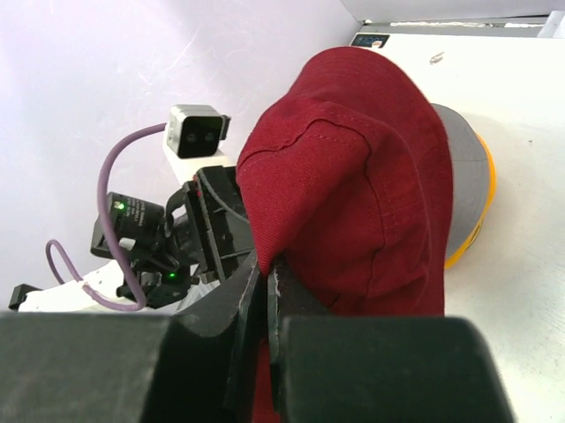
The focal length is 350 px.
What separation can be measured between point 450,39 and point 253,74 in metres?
0.424

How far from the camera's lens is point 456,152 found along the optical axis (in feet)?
1.394

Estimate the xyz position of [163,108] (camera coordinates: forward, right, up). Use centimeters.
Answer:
(74.7, -25.8, 23.5)

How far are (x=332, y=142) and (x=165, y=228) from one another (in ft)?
0.871

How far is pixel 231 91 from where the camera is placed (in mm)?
807

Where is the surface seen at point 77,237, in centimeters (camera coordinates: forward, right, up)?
(77.1, -46.2, -4.7)

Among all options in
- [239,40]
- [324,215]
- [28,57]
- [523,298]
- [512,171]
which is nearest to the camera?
[324,215]

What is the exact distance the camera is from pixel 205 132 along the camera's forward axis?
0.309 metres

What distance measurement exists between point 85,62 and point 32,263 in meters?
0.444

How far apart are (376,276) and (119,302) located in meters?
0.370

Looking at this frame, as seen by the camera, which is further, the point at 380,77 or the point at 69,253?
the point at 69,253

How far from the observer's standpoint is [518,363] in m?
0.429

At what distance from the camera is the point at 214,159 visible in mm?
328

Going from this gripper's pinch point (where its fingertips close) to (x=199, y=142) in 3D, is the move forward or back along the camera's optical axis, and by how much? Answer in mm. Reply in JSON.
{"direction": "forward", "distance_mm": 161}

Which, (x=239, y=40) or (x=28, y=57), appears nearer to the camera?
(x=28, y=57)

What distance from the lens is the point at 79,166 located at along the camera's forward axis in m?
0.712

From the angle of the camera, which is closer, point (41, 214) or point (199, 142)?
point (199, 142)

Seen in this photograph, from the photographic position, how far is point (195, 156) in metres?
0.316

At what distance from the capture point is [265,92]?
33.55 inches

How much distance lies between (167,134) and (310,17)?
2.236 feet

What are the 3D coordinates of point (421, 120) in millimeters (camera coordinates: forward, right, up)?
(174, 70, 49)

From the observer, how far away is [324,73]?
16.1cm

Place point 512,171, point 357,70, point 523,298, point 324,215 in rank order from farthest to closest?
1. point 512,171
2. point 523,298
3. point 357,70
4. point 324,215

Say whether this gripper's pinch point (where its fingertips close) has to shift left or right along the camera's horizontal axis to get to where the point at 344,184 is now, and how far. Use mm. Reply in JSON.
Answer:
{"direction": "right", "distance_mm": 30}

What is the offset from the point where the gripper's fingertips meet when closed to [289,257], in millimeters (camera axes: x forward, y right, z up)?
(-15, 9, 1)

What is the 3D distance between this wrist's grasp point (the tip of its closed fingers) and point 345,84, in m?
0.085

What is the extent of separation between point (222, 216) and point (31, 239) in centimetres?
65.7
